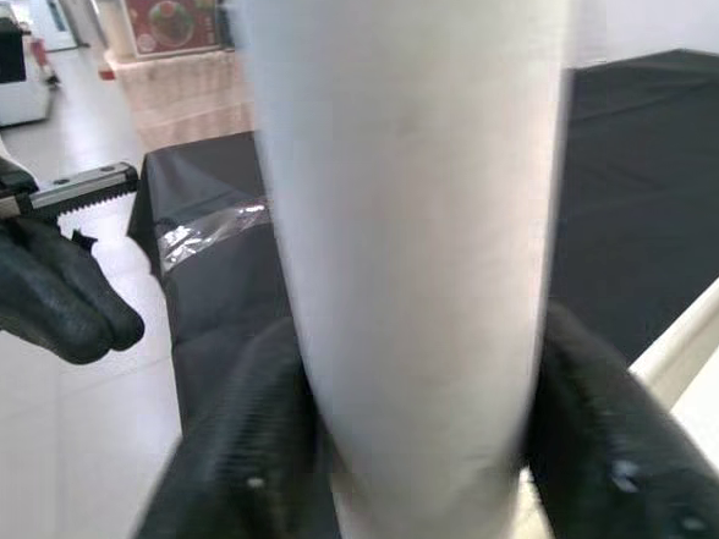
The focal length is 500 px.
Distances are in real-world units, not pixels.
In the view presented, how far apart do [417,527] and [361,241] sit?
0.048 metres

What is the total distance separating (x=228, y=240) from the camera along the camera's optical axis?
1.282 ft

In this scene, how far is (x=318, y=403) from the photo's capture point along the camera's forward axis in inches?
2.87

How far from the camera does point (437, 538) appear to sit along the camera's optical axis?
0.077 meters

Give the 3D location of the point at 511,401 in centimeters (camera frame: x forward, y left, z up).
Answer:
(6.6, -2.0, -1.8)

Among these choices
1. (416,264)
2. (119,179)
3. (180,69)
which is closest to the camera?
(416,264)

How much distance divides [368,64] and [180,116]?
3.435 feet

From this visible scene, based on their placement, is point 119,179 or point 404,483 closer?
point 404,483

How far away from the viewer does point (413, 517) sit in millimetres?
74

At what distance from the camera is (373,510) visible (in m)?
0.077

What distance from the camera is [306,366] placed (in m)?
0.072

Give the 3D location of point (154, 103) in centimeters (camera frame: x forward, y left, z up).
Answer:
(96.4, 39.4, 32.0)

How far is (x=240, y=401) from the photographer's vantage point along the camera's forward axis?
64 millimetres

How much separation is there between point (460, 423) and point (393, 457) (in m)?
0.011

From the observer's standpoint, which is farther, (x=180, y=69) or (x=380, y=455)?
(x=180, y=69)

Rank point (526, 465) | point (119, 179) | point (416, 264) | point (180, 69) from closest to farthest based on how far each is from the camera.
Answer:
point (416, 264), point (526, 465), point (119, 179), point (180, 69)

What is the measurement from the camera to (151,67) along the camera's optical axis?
921mm

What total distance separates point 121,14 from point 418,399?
1.008 m

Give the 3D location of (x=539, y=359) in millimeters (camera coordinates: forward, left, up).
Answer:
(70, -26, -13)

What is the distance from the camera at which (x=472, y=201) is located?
0.172 feet

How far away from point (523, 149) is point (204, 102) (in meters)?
1.043

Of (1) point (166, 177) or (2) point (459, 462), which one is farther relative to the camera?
(1) point (166, 177)

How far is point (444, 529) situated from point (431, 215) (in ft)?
0.169
